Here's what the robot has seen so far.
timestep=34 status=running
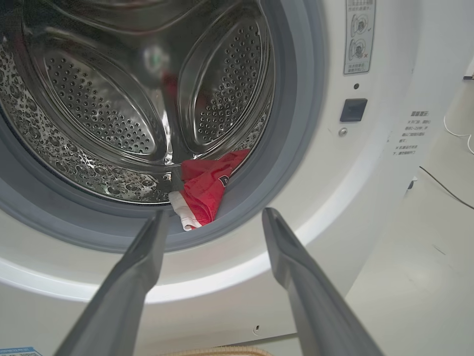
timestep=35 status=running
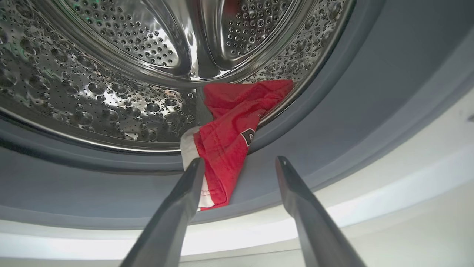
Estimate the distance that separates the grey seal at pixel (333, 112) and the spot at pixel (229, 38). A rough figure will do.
0.34 m
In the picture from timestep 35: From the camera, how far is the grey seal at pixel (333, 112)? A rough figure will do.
0.12 m
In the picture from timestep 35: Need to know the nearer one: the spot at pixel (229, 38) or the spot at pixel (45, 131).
the spot at pixel (45, 131)
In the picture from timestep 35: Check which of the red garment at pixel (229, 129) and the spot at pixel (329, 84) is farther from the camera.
the red garment at pixel (229, 129)
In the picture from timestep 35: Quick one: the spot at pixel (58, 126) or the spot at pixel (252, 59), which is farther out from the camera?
the spot at pixel (252, 59)
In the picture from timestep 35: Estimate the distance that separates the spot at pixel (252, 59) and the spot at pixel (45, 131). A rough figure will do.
0.36 m
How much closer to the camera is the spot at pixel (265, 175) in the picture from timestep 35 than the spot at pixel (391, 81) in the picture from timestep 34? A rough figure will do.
0.07 m
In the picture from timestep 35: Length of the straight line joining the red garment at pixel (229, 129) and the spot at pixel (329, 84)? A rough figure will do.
0.10 m
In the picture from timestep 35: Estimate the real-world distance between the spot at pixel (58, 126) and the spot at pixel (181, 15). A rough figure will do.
0.28 m
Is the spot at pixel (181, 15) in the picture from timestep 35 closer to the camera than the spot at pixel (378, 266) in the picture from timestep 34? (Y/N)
Y
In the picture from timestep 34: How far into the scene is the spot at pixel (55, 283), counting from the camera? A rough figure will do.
0.26 m
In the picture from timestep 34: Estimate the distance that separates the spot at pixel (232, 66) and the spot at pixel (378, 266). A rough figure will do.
0.72 m
